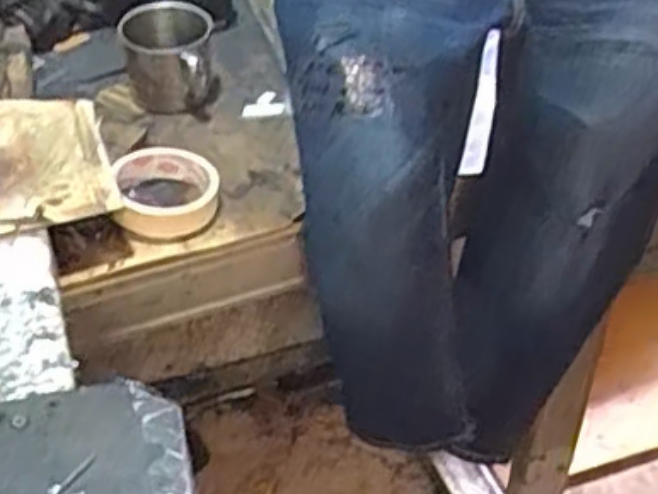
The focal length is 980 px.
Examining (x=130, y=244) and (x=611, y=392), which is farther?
(x=611, y=392)

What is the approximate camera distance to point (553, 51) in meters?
0.73

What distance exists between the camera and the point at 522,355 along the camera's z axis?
94.6cm

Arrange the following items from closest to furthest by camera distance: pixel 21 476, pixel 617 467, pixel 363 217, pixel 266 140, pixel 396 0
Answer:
pixel 21 476, pixel 396 0, pixel 363 217, pixel 266 140, pixel 617 467

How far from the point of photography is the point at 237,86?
0.98 metres

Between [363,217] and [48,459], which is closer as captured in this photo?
[48,459]

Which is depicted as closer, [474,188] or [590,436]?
[474,188]

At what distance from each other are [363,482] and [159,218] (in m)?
0.94

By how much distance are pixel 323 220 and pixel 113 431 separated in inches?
11.79

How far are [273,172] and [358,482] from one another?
87.5 cm

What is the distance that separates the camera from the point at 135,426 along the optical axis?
596mm

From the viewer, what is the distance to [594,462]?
1.63m

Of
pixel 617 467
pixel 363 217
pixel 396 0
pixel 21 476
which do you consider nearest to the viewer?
pixel 21 476

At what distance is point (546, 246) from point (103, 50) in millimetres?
499

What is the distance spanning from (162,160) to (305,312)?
2.769ft

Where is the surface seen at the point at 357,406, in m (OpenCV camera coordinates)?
(0.030, 0.170, 1.048)

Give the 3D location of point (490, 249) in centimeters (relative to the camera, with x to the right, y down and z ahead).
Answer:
(14.4, 0.2, 88.8)

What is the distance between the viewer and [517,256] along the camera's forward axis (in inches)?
34.69

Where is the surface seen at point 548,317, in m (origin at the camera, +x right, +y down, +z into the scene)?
(0.201, 0.065, 0.914)

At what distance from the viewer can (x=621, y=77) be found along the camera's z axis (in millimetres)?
737

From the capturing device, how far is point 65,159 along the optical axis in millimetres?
784

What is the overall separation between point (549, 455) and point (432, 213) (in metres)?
0.60

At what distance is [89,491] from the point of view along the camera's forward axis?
564mm
